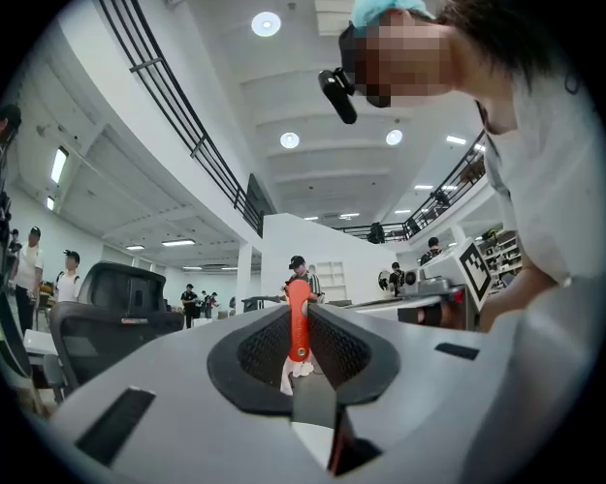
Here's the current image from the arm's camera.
From the camera's viewpoint, is pixel [328, 274] closer in than pixel [194, 203]? (yes/no)
=> no
From the camera's viewpoint, is pixel [288, 150] closer in than pixel [229, 324]? (yes/no)
=> no
From the camera's viewpoint, is pixel [209, 272] closer in than pixel [318, 107]? (yes/no)
=> no
how far away is pixel [266, 118] from the camera in this shot
(Unit: feet)
=> 9.7 feet
distance pixel [194, 203] and pixel [229, 324]
(Unit: feet)
=> 7.6 feet
